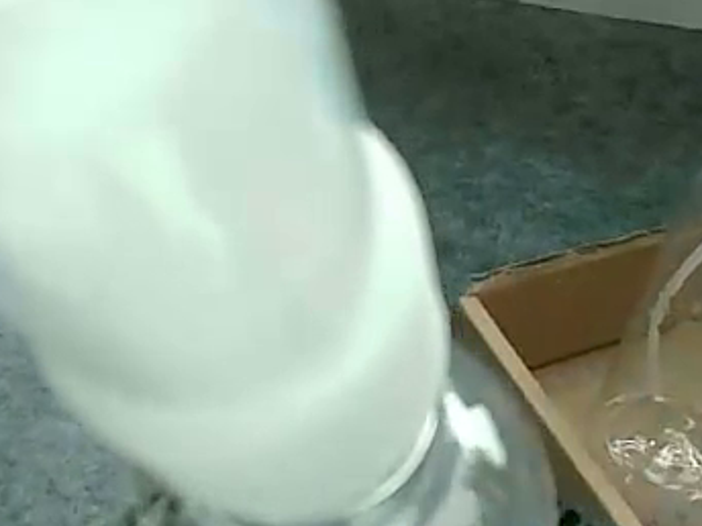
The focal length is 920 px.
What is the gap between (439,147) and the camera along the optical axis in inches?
13.90

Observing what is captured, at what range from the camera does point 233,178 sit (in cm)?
6.0

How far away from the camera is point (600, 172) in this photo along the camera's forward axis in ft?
1.138

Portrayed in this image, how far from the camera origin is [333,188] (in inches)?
2.66

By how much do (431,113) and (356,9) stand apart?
0.083 m

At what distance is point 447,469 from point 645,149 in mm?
297

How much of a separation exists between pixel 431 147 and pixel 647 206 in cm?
8.2

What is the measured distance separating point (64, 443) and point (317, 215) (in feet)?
0.660

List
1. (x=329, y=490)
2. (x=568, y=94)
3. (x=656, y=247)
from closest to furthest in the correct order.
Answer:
(x=329, y=490), (x=656, y=247), (x=568, y=94)

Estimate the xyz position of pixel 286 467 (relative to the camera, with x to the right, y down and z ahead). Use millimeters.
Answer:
(-5, 17, 75)

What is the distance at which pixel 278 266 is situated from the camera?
65 millimetres

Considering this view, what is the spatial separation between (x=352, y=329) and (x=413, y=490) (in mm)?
22

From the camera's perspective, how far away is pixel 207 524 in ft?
0.282

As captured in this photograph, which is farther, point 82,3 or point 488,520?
point 488,520

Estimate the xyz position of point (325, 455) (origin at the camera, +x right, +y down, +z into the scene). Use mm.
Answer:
(-2, 16, 76)

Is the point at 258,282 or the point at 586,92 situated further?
the point at 586,92

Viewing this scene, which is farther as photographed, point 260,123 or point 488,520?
point 488,520

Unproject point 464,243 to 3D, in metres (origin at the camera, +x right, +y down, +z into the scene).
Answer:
(0.039, -0.007, 0.315)

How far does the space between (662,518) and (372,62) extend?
23.0 centimetres

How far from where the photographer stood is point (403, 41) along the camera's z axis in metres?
0.407

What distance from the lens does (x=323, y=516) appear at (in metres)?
0.080

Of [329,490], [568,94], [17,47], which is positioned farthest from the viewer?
[568,94]

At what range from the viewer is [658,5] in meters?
0.437
